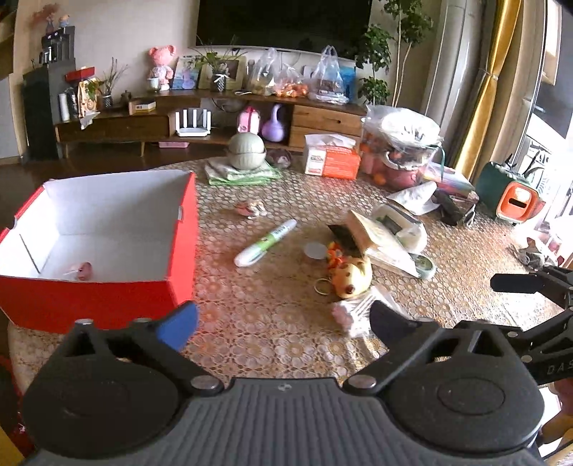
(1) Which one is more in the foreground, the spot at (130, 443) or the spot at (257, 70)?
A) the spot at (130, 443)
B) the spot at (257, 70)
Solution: A)
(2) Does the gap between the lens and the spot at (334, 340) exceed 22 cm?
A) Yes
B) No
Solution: A)
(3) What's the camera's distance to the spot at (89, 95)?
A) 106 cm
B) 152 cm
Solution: B)
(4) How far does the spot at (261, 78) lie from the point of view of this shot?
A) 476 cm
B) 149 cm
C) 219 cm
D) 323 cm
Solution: B)
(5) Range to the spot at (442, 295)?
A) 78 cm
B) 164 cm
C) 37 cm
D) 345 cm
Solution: C)
